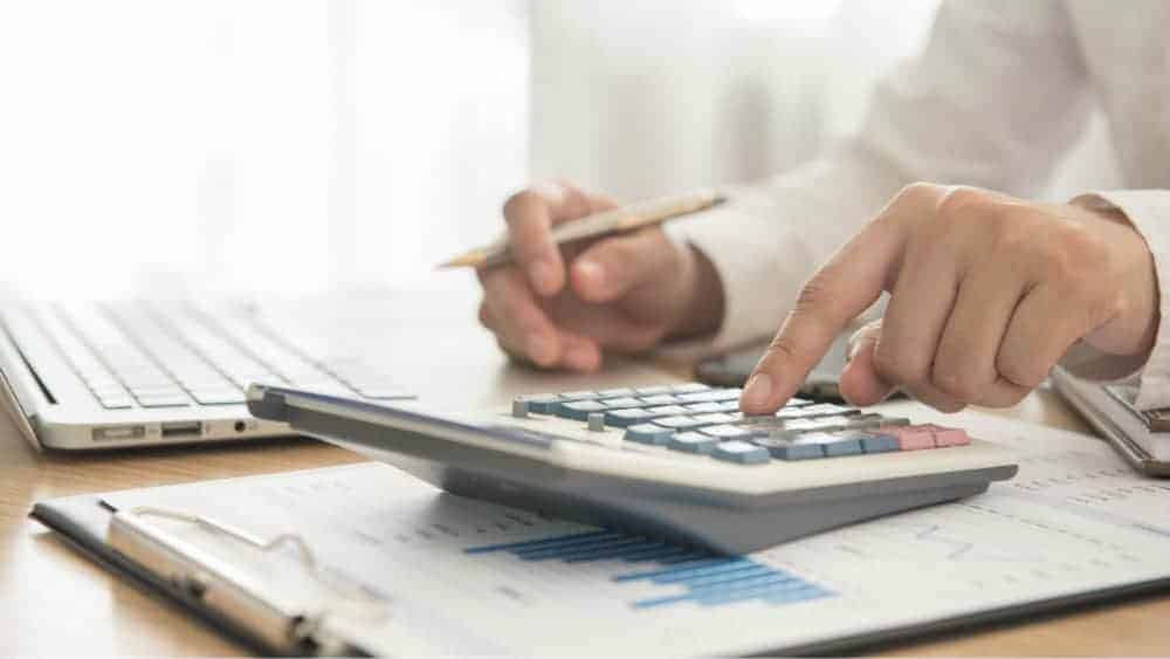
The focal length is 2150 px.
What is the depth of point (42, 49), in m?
1.05
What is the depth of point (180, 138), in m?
1.09
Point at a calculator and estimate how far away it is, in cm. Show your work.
Pixel: (663, 459)
Edges: (248, 406), (1009, 476)
Size in the image = sqrt((1009 - 248)**2 + (476 - 406)**2) = 764 px
True size ~ 17.5 cm
Distance from the camera = focal length * true size / size in the image = 2150 * 17.5 / 764 = 49.2 cm
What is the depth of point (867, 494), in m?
0.50
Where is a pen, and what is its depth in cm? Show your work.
Pixel: (598, 225)
Edges: (441, 267), (720, 194)
Size in the image = sqrt((720 - 441)**2 + (267 - 194)**2) = 288 px
True size ~ 10.2 cm
Distance from the camera = focal length * true size / size in the image = 2150 * 10.2 / 288 = 76.1 cm
